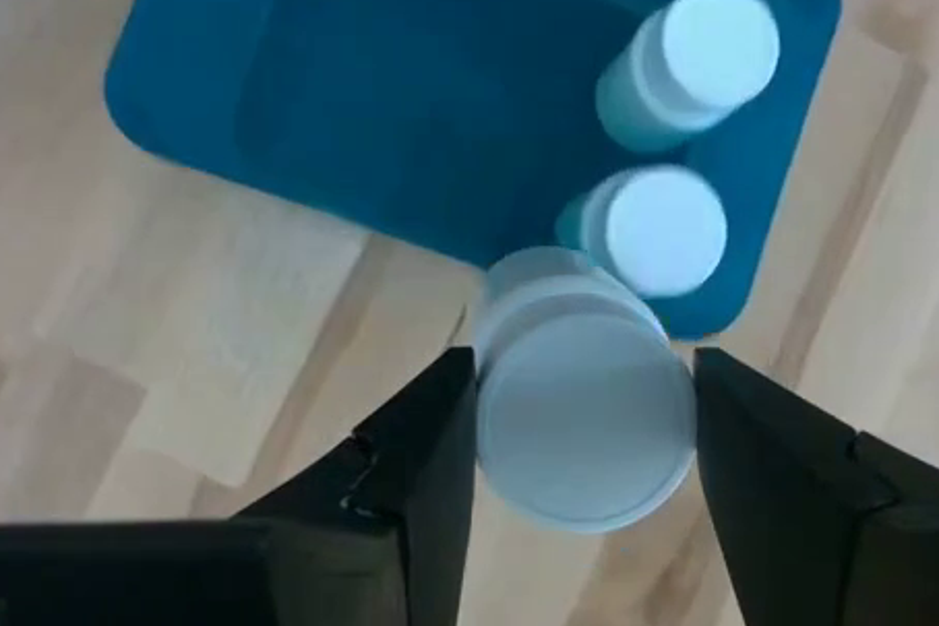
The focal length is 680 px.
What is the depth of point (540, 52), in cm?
25.7
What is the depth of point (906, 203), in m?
0.279
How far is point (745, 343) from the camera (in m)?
0.269
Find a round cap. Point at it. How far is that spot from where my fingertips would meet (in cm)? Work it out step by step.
Where the fingertips would meet: pixel (599, 385), depth ≈ 10.9 cm
Round cap: pixel (586, 397), depth ≈ 10.1 cm
Ahead = object depth - fingertip depth = 10.1 - 10.9 = -0.8 cm
Right of the fingertips ≈ -0.3 cm
Down from the fingertips ≈ 0.1 cm
Straight-line distance = √(ahead² + right² + down²) = √((-0.8)² + (-0.3)² + 0.1²) = 0.9 cm
